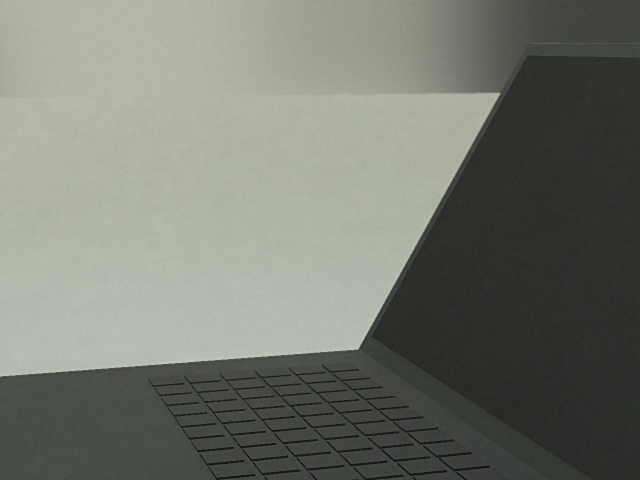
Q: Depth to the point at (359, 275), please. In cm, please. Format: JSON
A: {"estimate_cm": 106.5}
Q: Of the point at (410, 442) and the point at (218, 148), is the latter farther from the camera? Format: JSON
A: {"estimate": true}
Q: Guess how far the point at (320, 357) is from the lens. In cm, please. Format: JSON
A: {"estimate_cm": 73.8}
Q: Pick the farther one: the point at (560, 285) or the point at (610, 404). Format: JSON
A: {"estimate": "point at (560, 285)"}
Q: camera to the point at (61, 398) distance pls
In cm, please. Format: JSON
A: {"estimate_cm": 65.6}
